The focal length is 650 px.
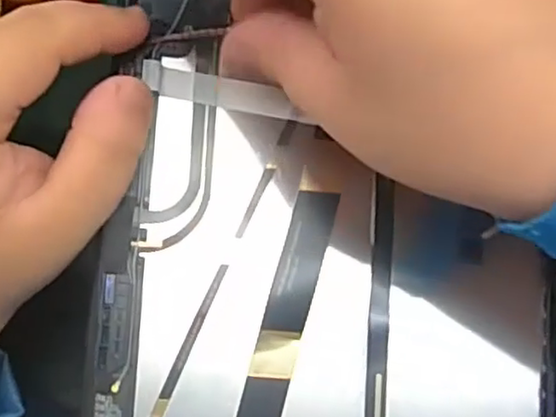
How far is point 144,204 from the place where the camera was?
0.657 feet

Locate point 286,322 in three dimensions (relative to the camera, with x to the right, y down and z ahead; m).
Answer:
(0.002, 0.036, 0.202)

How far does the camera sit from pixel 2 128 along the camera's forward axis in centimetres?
17.5

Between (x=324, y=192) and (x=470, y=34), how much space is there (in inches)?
3.12

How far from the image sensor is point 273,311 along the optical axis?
0.660 feet

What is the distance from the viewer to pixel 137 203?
19.8cm

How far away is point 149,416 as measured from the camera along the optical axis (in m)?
0.189

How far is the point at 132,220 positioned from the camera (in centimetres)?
19.7

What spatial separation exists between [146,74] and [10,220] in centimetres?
6.3

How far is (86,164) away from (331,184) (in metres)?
0.077

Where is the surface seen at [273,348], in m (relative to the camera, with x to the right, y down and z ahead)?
(-0.002, 0.044, 0.200)

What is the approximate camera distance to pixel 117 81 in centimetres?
18.4

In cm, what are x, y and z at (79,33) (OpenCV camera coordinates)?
(-5.7, -4.9, 18.6)

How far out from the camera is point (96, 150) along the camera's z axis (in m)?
0.182

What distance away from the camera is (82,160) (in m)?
0.181
